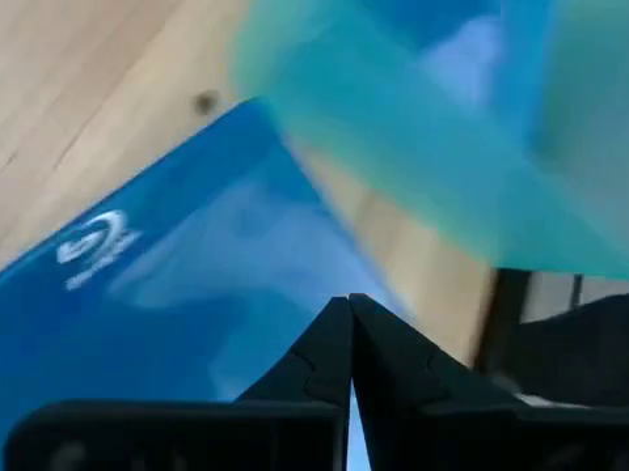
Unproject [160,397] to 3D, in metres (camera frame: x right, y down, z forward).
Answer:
(-0.047, 0.049, 0.125)

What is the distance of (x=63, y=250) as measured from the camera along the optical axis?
4.49 inches

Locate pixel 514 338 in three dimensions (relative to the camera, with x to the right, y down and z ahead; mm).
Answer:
(104, 54, 224)

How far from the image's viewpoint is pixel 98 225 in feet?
0.393

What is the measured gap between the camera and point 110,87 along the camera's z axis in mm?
130

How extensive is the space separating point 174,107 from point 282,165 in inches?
1.69

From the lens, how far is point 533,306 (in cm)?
23.2

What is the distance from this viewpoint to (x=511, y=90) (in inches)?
9.85

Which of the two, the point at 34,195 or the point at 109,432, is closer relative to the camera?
the point at 109,432

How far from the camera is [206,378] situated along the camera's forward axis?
0.134 m

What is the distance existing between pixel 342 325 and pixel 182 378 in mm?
69

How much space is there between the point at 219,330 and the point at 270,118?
3.13 inches

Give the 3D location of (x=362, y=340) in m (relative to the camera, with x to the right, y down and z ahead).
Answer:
(0.009, 0.021, 0.084)

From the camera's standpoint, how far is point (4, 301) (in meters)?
0.105

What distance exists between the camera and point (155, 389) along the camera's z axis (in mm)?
124

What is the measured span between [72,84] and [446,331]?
0.187 m

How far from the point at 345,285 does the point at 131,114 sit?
0.100 metres

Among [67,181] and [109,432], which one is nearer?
[109,432]

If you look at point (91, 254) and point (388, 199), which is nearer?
point (91, 254)

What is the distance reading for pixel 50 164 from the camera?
0.117 meters

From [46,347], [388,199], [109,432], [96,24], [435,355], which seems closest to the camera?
[109,432]

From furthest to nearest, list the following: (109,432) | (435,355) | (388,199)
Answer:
(388,199) > (435,355) > (109,432)

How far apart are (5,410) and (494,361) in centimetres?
20.6
